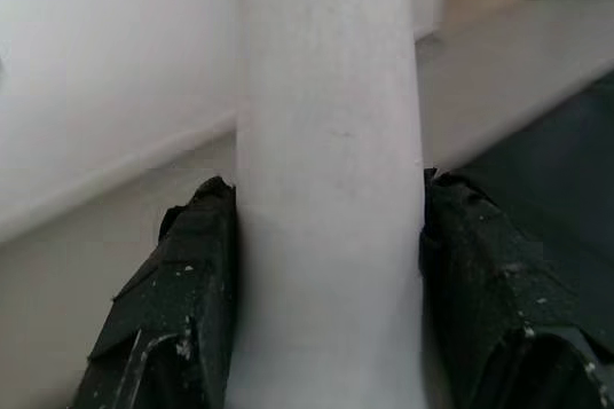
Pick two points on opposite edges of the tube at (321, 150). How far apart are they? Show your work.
Physical size ~ 3.2 cm
Edge pixels: (237, 150), (420, 150)
Size in the image = 420 - 237 = 183 px
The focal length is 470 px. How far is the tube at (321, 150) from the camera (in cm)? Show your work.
Distance from the camera = focal length * physical size / size in the image = 470 * 3.2 / 183 = 8.2 cm
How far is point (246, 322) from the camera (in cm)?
8.1
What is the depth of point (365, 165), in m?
0.076
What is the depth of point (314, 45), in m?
0.075
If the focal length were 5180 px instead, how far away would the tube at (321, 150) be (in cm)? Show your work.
Distance from the camera = focal length * physical size / size in the image = 5180 * 3.2 / 183 = 90.6 cm
